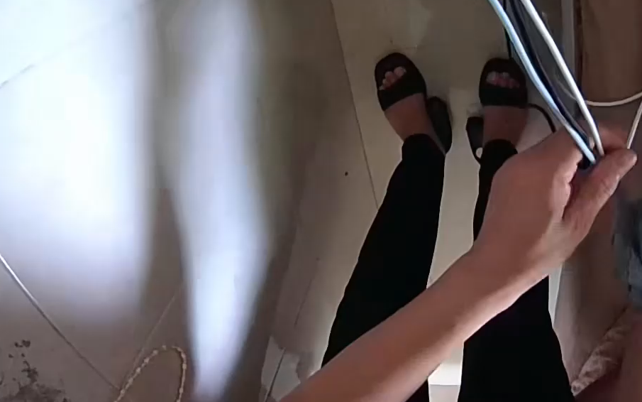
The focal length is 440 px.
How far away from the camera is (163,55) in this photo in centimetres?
38.3

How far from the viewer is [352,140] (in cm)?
105.0

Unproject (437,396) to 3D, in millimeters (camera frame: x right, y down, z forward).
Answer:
(157, 290, 572)

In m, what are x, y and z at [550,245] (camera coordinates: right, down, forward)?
(0.147, 0.034, 0.256)

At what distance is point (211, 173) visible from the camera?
47.5cm

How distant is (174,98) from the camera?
409 millimetres

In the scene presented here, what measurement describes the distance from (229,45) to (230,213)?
20.1 centimetres

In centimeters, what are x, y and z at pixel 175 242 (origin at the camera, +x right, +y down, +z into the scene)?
(-14.4, 4.4, 41.6)

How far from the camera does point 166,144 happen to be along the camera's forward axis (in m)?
0.402

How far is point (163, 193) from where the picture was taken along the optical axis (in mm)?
402

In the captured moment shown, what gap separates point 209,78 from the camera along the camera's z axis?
0.465 metres

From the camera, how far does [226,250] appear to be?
50.2cm

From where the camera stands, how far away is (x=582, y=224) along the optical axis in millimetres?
251
